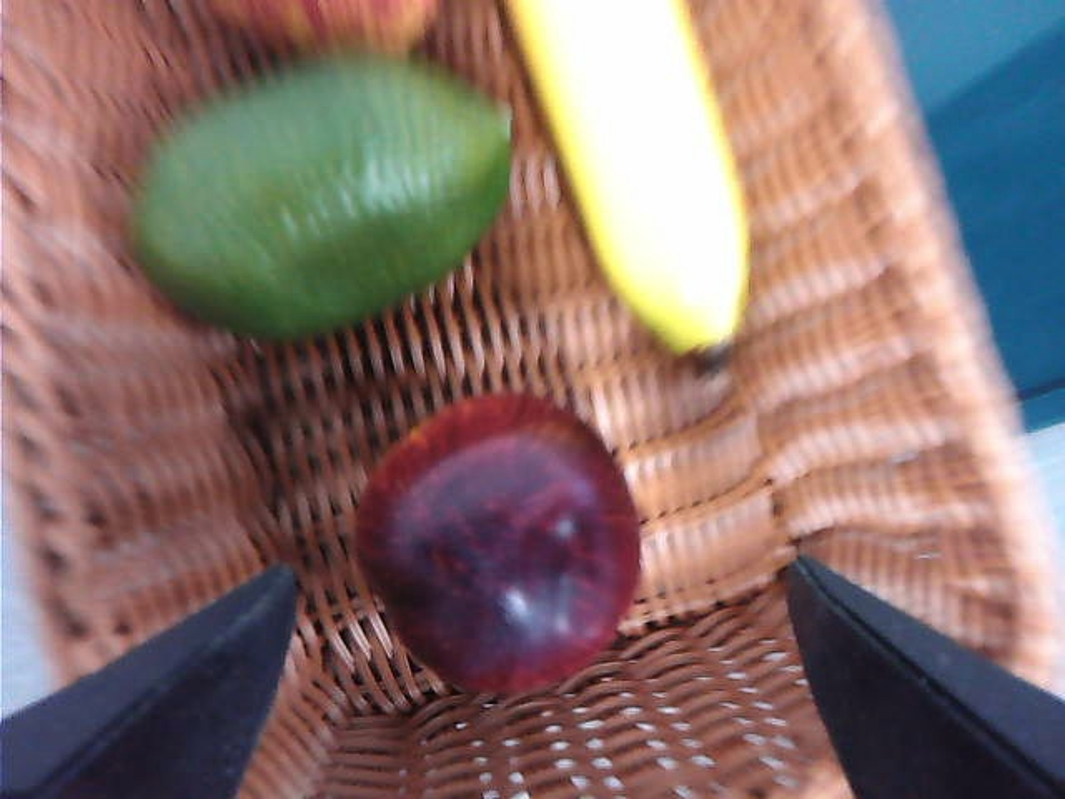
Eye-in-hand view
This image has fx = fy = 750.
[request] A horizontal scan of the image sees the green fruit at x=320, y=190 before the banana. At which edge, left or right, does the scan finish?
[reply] Right
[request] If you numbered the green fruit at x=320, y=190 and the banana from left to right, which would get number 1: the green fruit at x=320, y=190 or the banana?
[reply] The green fruit
